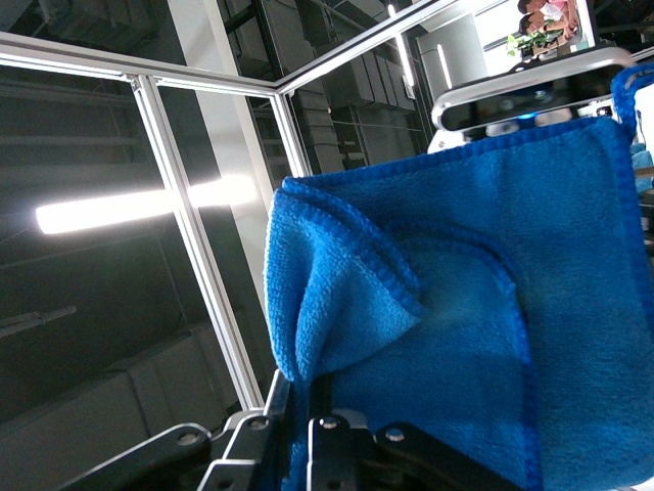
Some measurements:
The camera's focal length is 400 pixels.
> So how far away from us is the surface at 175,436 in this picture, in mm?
109
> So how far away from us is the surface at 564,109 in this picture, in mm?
222
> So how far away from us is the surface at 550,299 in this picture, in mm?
143
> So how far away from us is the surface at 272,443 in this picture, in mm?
109
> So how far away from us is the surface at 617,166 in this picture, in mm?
143
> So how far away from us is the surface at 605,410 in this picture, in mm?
136
